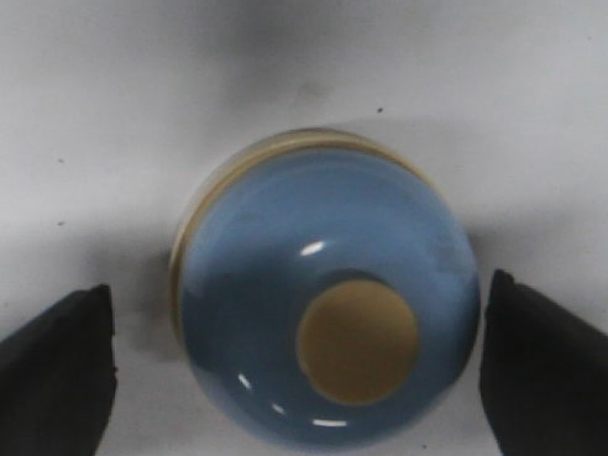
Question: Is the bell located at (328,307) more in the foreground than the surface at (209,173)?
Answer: Yes.

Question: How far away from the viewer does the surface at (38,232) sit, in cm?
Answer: 13.2

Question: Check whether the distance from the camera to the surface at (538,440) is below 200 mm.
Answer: Yes.

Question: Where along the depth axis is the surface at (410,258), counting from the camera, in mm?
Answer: 104

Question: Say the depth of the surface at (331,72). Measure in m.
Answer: 0.134

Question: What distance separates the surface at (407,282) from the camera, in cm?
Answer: 10.3

